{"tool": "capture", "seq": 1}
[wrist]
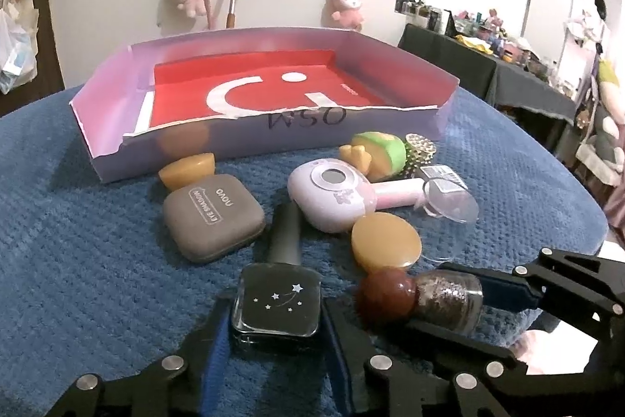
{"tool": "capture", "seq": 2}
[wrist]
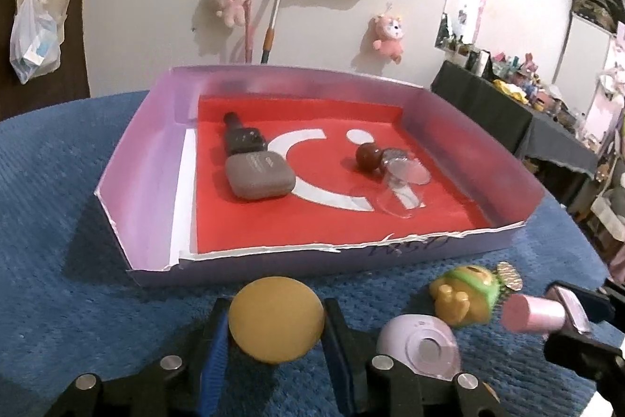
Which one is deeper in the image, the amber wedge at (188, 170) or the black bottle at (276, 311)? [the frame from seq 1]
the amber wedge
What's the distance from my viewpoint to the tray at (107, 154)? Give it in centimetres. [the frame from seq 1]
16.5 cm
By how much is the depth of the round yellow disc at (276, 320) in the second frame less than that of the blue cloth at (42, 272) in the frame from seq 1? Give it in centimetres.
2.7 cm
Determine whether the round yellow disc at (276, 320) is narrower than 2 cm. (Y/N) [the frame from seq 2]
N
